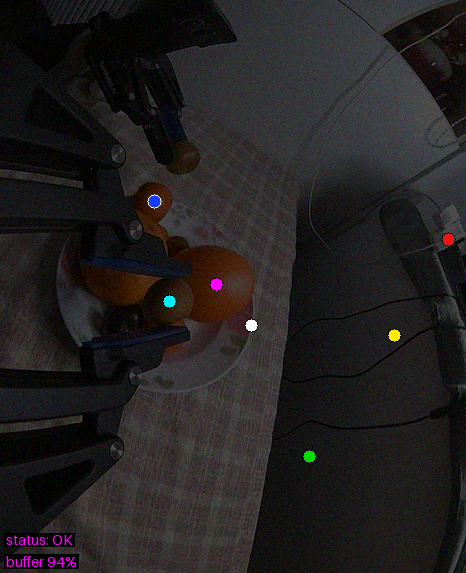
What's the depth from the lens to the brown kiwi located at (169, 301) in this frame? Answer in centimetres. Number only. 11.9
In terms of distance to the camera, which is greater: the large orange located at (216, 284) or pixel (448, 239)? pixel (448, 239)
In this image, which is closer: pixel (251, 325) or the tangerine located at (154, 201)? tangerine located at (154, 201)
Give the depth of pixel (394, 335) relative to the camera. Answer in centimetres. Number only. 30.4
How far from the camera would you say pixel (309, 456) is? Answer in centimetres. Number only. 29.7
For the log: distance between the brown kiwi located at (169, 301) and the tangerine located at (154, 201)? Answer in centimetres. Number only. 11.2
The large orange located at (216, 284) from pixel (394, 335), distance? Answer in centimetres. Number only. 28.1
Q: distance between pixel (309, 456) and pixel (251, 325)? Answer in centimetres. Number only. 24.3
